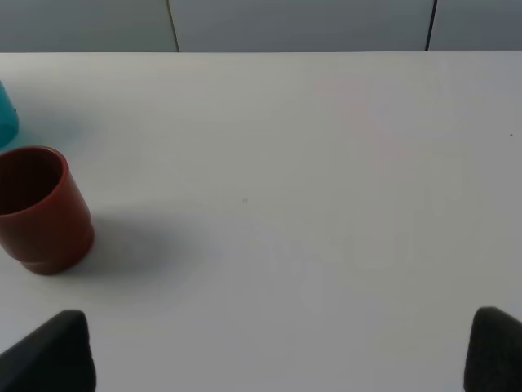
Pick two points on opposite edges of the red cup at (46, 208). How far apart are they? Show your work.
True size ~ 10.4 cm
Edges: (46, 147), (46, 274)
Size in pixels = 274 - 147 = 127 px
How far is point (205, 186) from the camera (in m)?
0.47
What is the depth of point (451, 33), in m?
0.69
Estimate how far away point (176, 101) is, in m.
0.55
